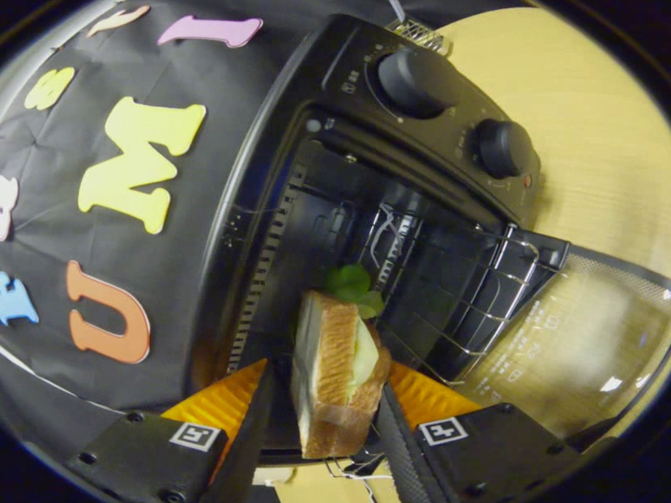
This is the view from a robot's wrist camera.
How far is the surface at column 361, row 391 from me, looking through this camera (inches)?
3.8
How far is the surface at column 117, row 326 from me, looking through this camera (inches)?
19.6
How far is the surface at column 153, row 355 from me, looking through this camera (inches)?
20.8
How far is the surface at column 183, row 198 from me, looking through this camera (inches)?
19.9
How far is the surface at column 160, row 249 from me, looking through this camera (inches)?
20.1
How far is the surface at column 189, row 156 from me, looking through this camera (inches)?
19.5
